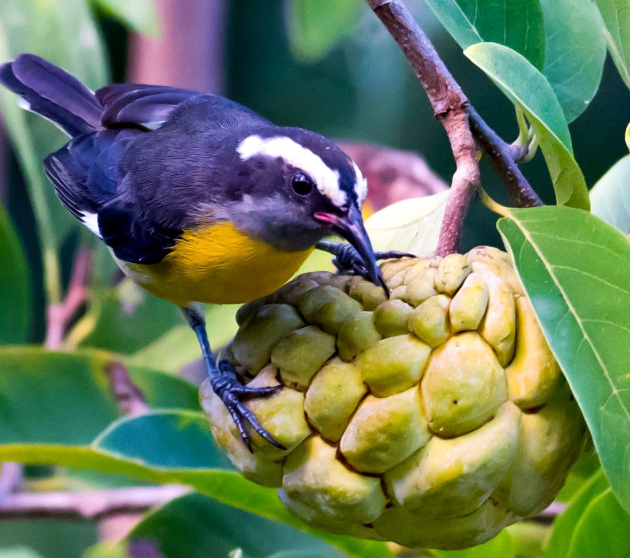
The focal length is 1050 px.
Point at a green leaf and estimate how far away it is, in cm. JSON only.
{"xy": [536, 114], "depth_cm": 22.5}
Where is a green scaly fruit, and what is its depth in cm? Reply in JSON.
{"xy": [405, 401], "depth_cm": 21.5}
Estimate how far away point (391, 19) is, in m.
0.248
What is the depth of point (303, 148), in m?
0.269
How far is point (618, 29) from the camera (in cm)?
25.0
